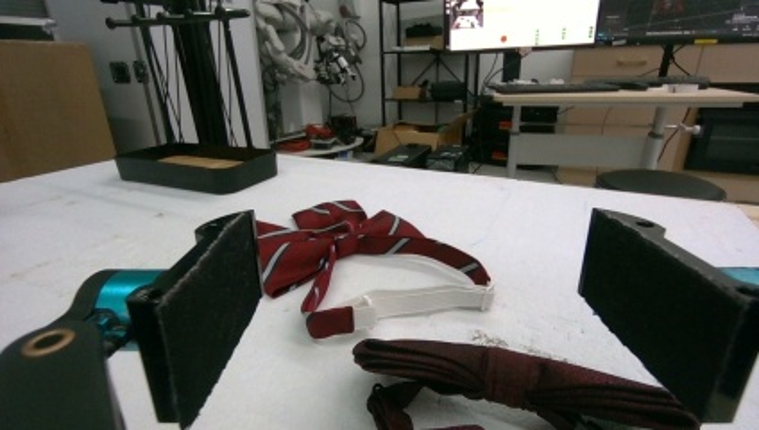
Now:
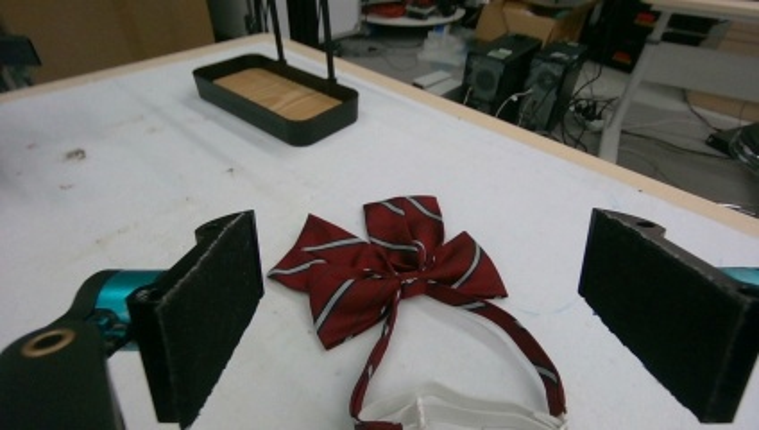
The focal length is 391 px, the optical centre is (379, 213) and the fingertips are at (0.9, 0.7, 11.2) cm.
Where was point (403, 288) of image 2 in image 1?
[337, 244]
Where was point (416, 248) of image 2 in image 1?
[343, 223]
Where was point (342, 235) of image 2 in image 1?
[278, 228]
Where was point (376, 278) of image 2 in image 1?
[311, 240]
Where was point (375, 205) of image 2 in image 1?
[303, 212]
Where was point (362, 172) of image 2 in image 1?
[288, 200]
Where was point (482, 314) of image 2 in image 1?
[409, 252]
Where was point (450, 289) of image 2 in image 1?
[378, 236]
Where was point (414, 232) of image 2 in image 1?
[340, 219]
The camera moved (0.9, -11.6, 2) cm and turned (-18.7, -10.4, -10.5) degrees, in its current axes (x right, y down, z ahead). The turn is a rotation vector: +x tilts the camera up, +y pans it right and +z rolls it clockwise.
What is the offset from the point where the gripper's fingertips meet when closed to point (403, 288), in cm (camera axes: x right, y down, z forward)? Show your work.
Same point in image 1: (337, 244)
Lens distortion: small
Corrected for the turn = (337, 244) rotated by (18.7, 10.4, 10.5) degrees = (415, 113)
Disparity in y = 113 - 288 = -175 px
Pixels from centre = 113 - 213 = -100 px
Depth = (focal length * move down - pixels from centre * move ahead) / disparity = (391 * (-11.6) - (-100) * 2) / (-175) = (-4535.6 - (-200)) / (-175) = -4335.6 / (-175) = 24.8 cm
Right of the camera = (x - centre x) * depth / focal length = (403 - 379) * 24.8 / 391 = 1.5 cm
Down from the camera = (y - centre y) * depth / focal length = (288 - 213) * 24.8 / 391 = 4.8 cm
Offset = (right, down, depth) - fingertips = (1.5, 4.8, 24.8) - (0.9, 0.7, 11.2) = (0.6, 4.1, 13.6) cm
Between the fingers? no
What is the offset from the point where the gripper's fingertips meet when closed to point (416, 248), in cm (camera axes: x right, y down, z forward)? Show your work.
Same point in image 1: (343, 223)
Lens distortion: small
Corrected for the turn = (343, 223) rotated by (18.7, 10.4, 10.5) degrees = (425, 92)
Disparity in y = 92 - 248 = -156 px
Pixels from centre = 92 - 213 = -121 px
Depth = (focal length * move down - pixels from centre * move ahead) / disparity = (391 * (-11.6) - (-121) * 2) / (-156) = (-4535.6 - (-242)) / (-156) = -4293.6 / (-156) = 27.5 cm
Right of the camera = (x - centre x) * depth / focal length = (416 - 379) * 27.5 / 391 = 2.6 cm
Down from the camera = (y - centre y) * depth / focal length = (248 - 213) * 27.5 / 391 = 2.5 cm
Offset = (right, down, depth) - fingertips = (2.6, 2.5, 27.5) - (0.9, 0.7, 11.2) = (1.7, 1.8, 16.3) cm
Between the fingers? no
